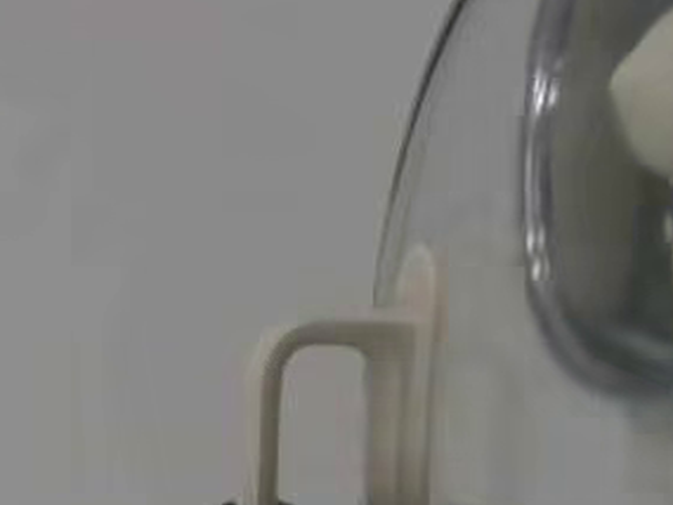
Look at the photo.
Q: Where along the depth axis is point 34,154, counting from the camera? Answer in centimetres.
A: Around 58.6 centimetres.
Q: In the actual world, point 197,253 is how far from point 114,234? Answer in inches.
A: Around 2.6 inches.
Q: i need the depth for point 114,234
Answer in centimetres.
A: Around 58.8 centimetres.
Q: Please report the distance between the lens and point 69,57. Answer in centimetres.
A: Around 59.6 centimetres.
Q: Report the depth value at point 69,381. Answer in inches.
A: Around 22.4 inches.
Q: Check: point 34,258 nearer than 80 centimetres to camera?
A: Yes.
